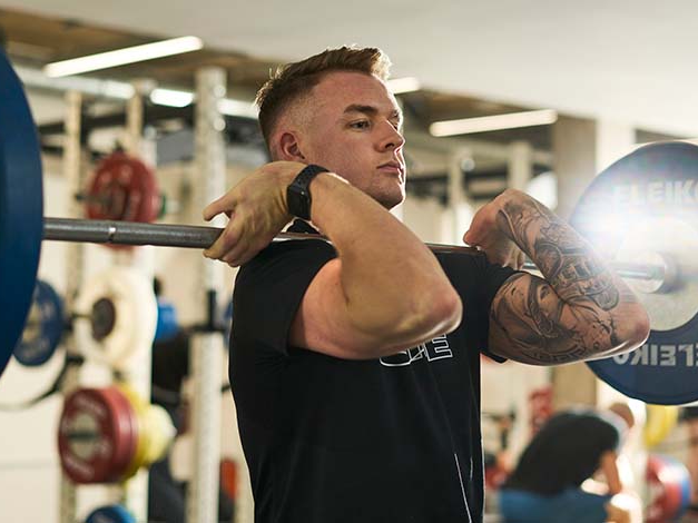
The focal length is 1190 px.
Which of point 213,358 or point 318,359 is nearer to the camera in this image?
point 318,359

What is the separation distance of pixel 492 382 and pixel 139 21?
6045 millimetres

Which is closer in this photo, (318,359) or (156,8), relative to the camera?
(318,359)

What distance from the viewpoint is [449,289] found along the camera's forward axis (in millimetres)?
1374

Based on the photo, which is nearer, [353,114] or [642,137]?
[353,114]

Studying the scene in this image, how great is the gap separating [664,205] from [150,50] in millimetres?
4179

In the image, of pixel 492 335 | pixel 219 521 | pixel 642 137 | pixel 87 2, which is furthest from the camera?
pixel 642 137

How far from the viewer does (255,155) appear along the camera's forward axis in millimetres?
5718

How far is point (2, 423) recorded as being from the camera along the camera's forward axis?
22.9 feet

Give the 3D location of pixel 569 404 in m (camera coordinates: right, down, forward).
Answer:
(1.17, 0.76, 6.31)

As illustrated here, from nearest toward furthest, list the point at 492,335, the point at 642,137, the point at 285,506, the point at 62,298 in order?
the point at 285,506 < the point at 492,335 < the point at 62,298 < the point at 642,137

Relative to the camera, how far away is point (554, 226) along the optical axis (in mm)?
1765

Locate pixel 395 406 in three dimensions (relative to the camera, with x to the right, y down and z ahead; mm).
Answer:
(60, 186, 1526)

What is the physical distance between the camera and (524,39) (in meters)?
4.62

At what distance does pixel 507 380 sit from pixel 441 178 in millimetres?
2514

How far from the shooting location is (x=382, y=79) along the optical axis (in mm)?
1750

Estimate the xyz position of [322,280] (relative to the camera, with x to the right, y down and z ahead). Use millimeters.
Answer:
(-33, 24, 1453)

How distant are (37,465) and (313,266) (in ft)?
19.9

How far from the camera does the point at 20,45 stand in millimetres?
6789

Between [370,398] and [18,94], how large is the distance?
57cm

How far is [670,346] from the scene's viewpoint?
6.78 feet

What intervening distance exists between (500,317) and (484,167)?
8094 millimetres

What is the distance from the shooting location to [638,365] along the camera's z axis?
209cm
